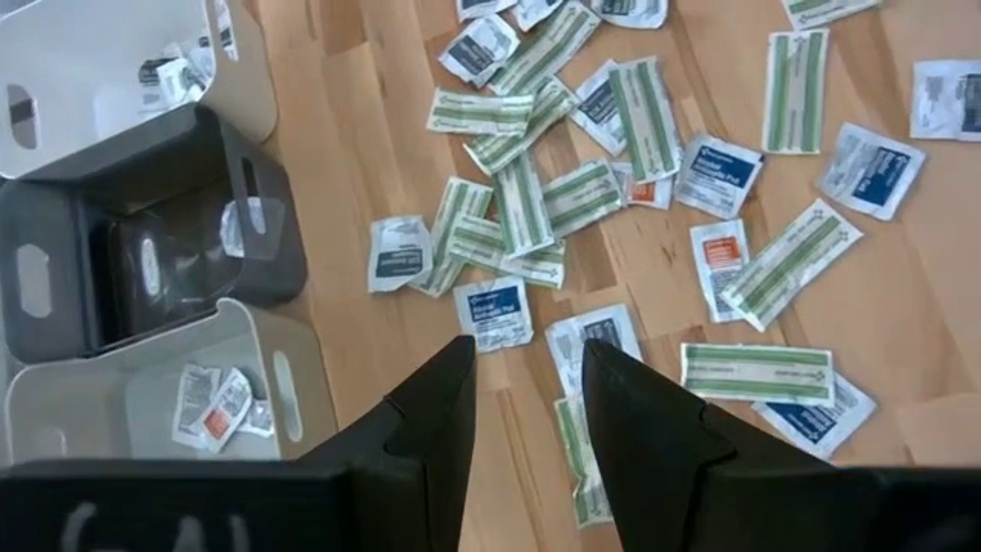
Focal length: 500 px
The white bin at (77, 43) sits, compared with the green-and-white bandage packet at (799, 48), to the left in the photo.
Taking the white bin at (77, 43) as reference, the green-and-white strip packet at (819, 236) appears on the right side in the photo.
In image terms, the vertical direction the green-and-white strip packet at (819, 236) must move to reach the green-and-white bandage packet at (799, 48) is up.
